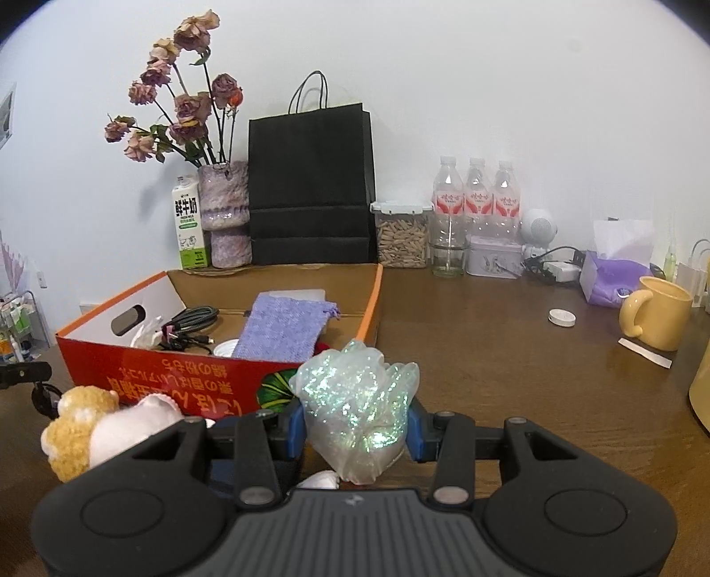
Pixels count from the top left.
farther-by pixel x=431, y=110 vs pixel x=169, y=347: 9.4 inches.
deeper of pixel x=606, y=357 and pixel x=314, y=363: Pixel x=606, y=357.
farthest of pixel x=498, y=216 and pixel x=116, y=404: Pixel x=498, y=216.
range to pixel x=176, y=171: 29.6 inches.
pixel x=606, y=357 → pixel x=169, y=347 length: 20.6 inches.
